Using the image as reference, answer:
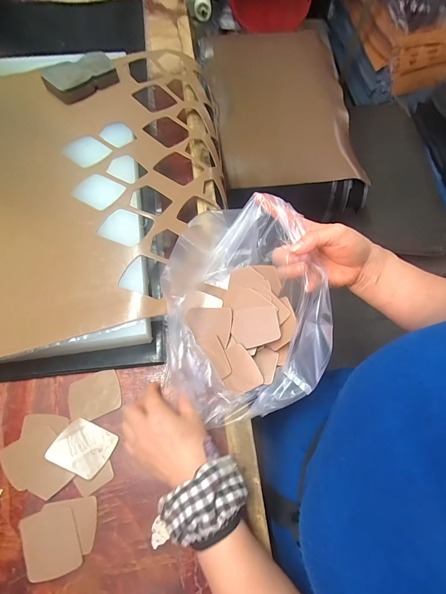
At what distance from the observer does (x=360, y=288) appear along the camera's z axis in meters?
0.365

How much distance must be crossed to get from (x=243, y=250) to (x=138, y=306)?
0.518 feet

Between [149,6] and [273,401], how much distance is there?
94.4 cm

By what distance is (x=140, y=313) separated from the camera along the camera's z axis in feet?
1.262

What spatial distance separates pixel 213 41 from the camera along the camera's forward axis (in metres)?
1.319

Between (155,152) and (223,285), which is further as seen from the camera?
(155,152)

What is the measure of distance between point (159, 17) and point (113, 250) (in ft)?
2.162

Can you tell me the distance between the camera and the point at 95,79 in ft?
1.837

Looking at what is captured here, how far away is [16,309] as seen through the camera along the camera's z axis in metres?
0.400

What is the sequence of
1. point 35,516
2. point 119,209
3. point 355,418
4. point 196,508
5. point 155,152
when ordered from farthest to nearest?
point 155,152
point 119,209
point 35,516
point 196,508
point 355,418

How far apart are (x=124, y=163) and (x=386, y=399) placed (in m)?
0.502

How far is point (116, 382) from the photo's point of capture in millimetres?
387

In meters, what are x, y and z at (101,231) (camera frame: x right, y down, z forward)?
(-0.186, -0.094, 0.456)

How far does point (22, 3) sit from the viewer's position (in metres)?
0.752

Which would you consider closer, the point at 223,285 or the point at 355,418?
the point at 355,418

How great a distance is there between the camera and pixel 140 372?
392 millimetres

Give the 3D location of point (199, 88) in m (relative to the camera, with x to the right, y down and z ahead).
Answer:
(-0.048, -0.396, 0.617)

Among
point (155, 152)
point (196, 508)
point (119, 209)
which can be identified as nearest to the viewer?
point (196, 508)

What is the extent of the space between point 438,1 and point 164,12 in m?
1.741

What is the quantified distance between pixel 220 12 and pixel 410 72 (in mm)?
1091

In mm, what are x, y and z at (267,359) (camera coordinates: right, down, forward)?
(55, 80, 352)

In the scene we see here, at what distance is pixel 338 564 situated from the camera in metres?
0.156

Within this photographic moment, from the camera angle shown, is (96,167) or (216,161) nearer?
(96,167)
